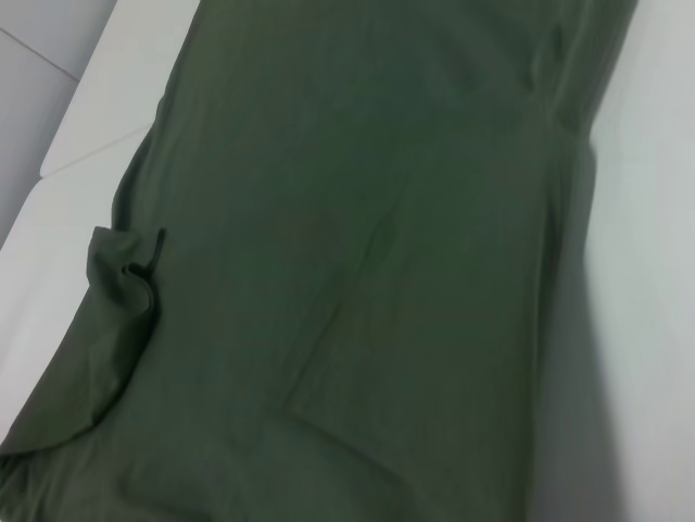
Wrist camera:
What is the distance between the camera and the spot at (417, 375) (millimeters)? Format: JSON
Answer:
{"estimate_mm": 301}
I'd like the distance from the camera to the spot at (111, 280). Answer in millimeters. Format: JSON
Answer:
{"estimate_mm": 550}
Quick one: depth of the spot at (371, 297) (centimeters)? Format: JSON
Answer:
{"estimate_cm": 34.4}
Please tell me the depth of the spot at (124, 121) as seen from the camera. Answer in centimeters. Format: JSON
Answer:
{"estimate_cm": 76.0}
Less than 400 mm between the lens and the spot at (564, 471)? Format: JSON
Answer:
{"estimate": true}
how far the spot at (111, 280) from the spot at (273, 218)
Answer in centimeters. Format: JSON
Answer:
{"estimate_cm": 18.6}
